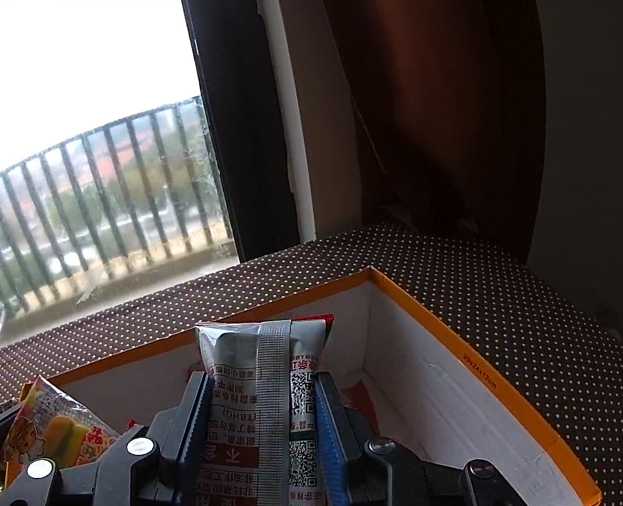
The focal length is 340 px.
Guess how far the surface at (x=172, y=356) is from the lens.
About 0.209m from the camera.
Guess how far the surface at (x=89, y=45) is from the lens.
About 0.425m from the camera.
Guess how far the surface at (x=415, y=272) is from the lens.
About 0.463m from the camera.
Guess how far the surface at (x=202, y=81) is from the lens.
About 0.518m from the camera.
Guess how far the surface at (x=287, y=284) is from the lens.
About 0.464m from the camera.
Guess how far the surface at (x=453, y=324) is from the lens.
About 0.367m from the camera.
